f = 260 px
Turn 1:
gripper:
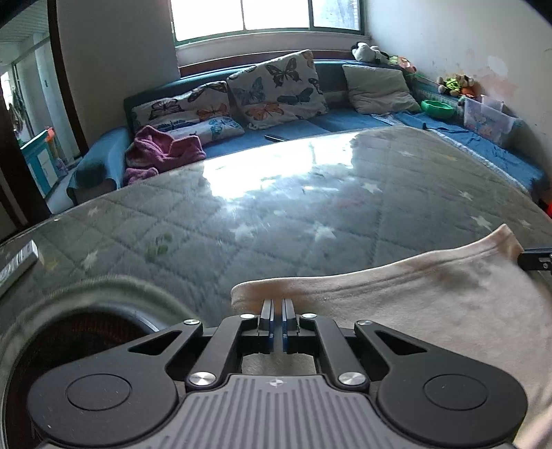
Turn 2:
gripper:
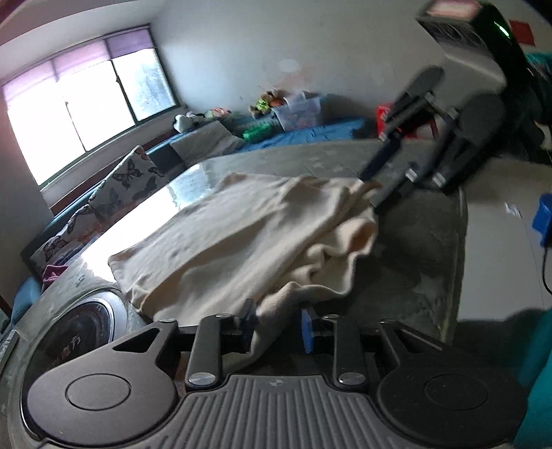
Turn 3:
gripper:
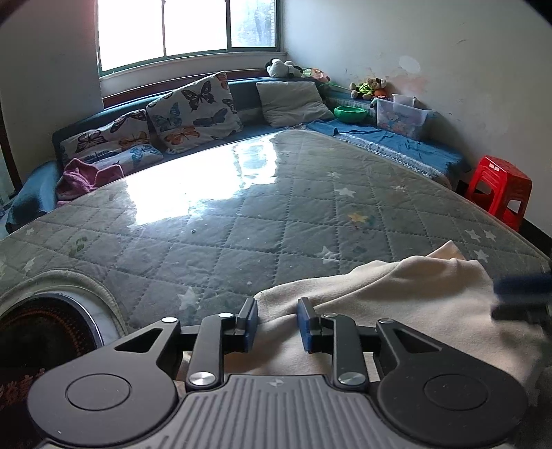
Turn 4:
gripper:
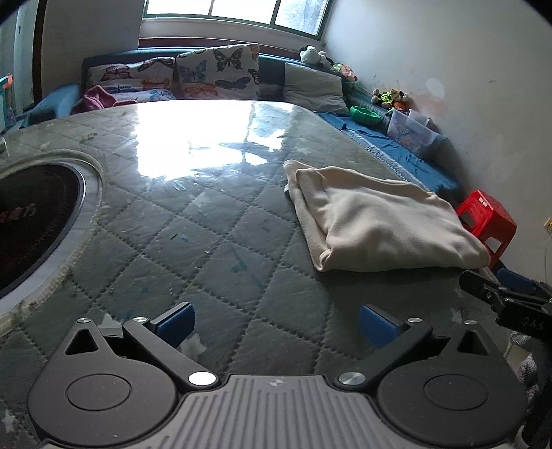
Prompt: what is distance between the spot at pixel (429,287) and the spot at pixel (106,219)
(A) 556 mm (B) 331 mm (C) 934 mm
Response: (B)

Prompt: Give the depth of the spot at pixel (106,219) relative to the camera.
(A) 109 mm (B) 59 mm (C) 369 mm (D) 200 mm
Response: (D)

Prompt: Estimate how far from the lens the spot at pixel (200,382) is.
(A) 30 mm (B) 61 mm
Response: (B)

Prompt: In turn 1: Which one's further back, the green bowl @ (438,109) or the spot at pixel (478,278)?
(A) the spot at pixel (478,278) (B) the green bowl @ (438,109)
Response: (B)

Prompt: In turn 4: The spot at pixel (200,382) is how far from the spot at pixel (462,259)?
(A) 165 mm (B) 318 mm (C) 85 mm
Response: (B)

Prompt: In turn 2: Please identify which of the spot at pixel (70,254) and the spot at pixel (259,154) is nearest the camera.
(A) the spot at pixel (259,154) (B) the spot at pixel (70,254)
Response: (A)

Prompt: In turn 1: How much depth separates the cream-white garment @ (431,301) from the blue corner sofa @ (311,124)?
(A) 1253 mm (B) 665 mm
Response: (A)

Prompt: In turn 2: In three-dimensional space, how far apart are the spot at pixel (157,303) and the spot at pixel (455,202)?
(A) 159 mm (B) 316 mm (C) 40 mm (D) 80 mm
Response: (B)

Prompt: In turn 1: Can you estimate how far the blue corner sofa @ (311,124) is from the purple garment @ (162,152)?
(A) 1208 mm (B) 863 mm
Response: (B)

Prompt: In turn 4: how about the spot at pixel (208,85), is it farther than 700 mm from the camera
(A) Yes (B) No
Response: (A)

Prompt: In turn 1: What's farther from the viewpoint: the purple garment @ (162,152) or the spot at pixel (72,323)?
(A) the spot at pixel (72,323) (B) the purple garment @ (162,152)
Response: (B)

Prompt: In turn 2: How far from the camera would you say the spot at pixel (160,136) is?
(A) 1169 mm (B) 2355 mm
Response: (B)

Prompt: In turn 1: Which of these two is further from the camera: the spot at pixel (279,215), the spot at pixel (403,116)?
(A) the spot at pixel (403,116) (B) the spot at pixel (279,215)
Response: (A)

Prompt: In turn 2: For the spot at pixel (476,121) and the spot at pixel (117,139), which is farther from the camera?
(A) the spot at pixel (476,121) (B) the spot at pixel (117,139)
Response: (B)

